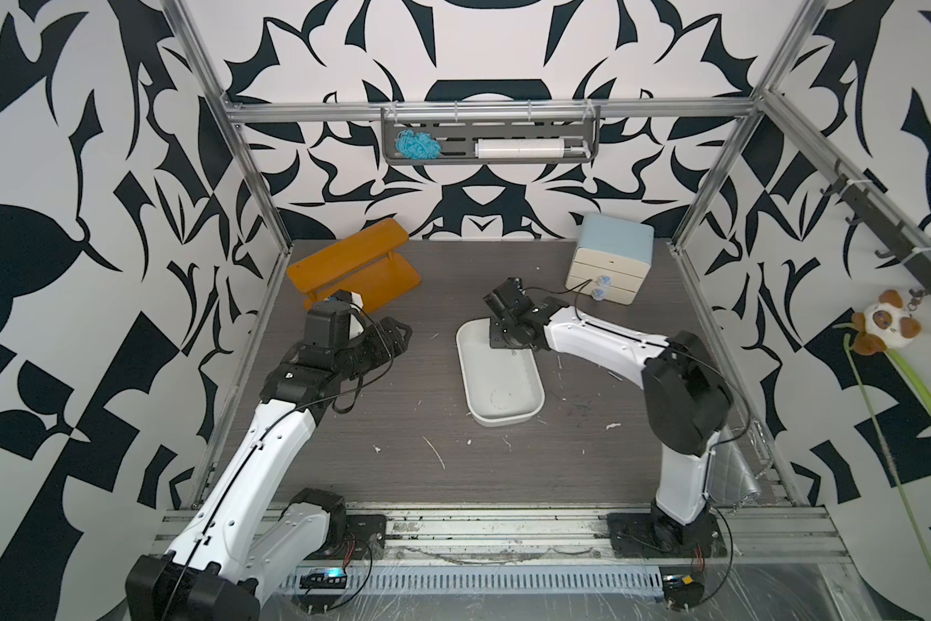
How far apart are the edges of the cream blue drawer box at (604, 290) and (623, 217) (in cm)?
19.5
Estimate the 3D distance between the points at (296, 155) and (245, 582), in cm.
89.5
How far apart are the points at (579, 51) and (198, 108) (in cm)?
80.7
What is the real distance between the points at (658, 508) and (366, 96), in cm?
97.3
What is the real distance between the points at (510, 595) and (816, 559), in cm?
54.3
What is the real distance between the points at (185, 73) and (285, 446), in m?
0.803
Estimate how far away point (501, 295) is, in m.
0.728
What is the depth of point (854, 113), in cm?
71.7
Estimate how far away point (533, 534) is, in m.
0.763
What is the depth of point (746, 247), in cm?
99.0
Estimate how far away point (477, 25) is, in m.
0.823
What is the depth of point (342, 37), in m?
0.840
